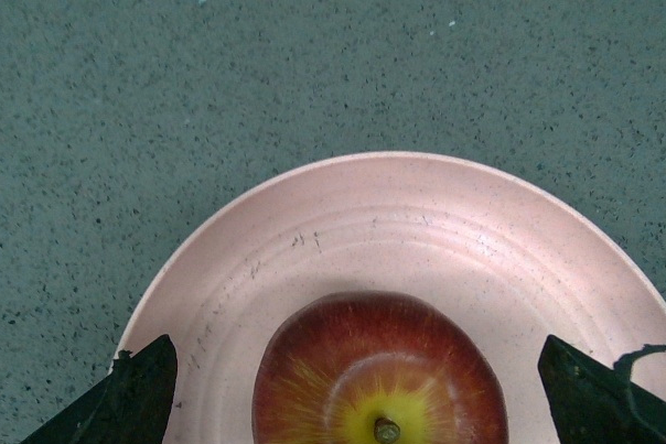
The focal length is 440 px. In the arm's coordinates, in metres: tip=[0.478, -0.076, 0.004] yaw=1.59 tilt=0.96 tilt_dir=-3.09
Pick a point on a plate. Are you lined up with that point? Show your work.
Plate: at (401, 231)
Spot straight below the gripper: (353, 364)
Gap right in the picture ≈ 0.027 m
Gap up in the picture ≈ 0.072 m
Picture right, in the arm's axes = (cos(yaw), sin(yaw)) = (cos(1.59), sin(1.59)) = (-0.019, 1.000)
Picture up, in the arm's axes = (-sin(yaw), cos(yaw)) = (-1.000, -0.019)
Move = gap right × picture right + gap up × picture up = 0.027 × (-0.019, 1.000) + 0.072 × (-1.000, -0.019) = (-0.073, 0.026) m
New position = tip + move = (0.478, -0.076) + (-0.073, 0.026) = (0.405, -0.050) m
Length of the move = √((-0.073)² + 0.026²) = 0.077 m
Lined up (within 0.02 m)? 0.077 ≥ 0.02, so no
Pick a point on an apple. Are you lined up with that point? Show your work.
Apple: at (379, 413)
Spot straight below the gripper: (353, 364)
Gap right in the picture ≈ 0.007 m
Gap up in the picture ≈ -0.012 m
Picture right, in the arm's axes = (cos(yaw), sin(yaw)) = (cos(1.59), sin(1.59)) = (-0.019, 1.000)
Picture up, in the arm's axes = (-sin(yaw), cos(yaw)) = (-1.000, -0.019)
Move = gap right × picture right + gap up × picture up = 0.007 × (-0.019, 1.000) + (-0.012) × (-1.000, -0.019) = (0.012, 0.007) m
New position = tip + move = (0.478, -0.076) + (0.012, 0.007) = (0.490, -0.069) m
Length of the move = √(0.012² + 0.007²) = 0.014 m
Lined up (within 0.02 m)? 0.014 < 0.02, so yes
